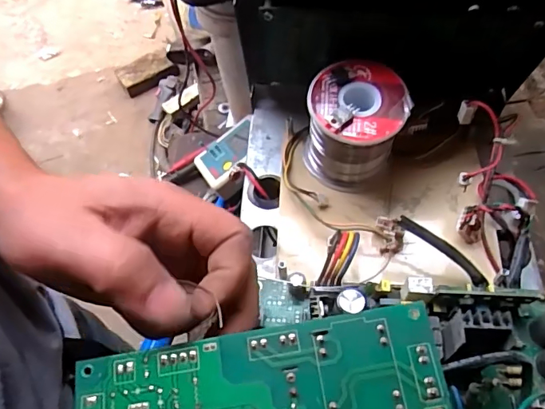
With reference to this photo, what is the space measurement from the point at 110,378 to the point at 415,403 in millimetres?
117

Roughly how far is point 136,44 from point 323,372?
1826 mm

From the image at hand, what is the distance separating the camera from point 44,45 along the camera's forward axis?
5.797 ft

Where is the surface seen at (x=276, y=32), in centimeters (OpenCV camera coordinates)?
(0.3, -10.1, 27.7)

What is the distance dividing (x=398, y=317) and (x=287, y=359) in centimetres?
4.7

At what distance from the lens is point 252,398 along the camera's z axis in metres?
0.180

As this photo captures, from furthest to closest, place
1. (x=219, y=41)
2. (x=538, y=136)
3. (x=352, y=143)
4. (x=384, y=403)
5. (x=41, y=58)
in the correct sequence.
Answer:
(x=41, y=58)
(x=538, y=136)
(x=219, y=41)
(x=352, y=143)
(x=384, y=403)

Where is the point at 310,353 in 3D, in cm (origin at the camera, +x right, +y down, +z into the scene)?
(1.5, 5.8, 18.3)

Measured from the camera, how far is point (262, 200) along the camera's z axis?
0.317 meters

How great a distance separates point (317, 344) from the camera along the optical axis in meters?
0.184

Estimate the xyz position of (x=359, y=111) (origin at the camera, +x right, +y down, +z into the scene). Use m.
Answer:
(0.049, -0.053, 0.267)

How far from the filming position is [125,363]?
189 millimetres

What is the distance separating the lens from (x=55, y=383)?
0.318 m

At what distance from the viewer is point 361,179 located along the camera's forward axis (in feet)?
1.009

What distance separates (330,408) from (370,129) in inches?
5.93

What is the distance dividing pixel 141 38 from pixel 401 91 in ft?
5.660

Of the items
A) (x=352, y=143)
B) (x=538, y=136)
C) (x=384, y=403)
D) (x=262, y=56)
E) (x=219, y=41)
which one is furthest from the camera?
(x=538, y=136)

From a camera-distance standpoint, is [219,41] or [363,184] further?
[219,41]

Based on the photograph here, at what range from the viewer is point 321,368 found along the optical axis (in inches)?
7.15

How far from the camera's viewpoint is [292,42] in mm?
288

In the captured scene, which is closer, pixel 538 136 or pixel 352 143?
pixel 352 143

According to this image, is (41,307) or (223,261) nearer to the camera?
(223,261)

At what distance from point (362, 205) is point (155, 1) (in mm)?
1835
